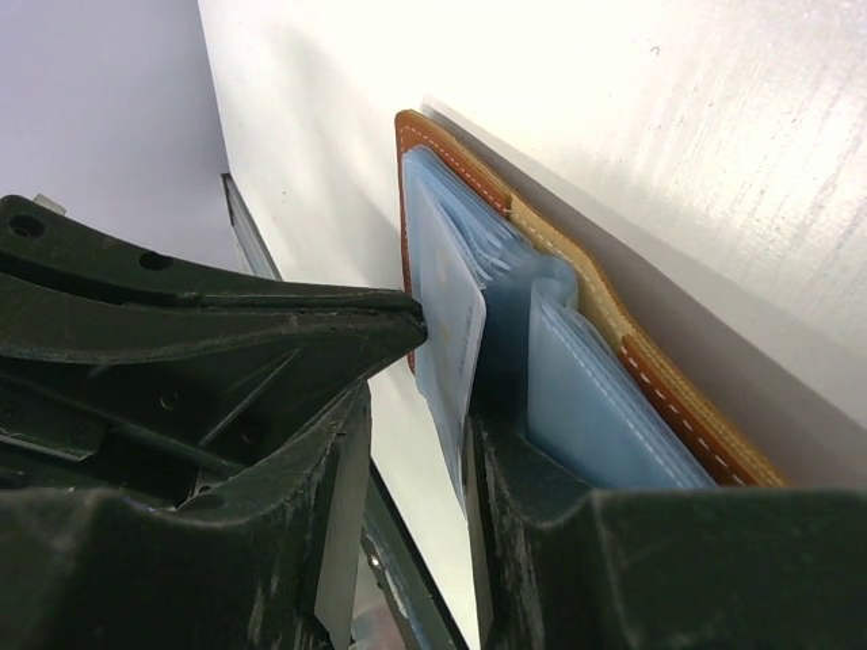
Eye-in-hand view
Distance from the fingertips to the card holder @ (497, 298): 1.8 inches.
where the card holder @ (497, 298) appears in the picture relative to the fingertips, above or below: Above.
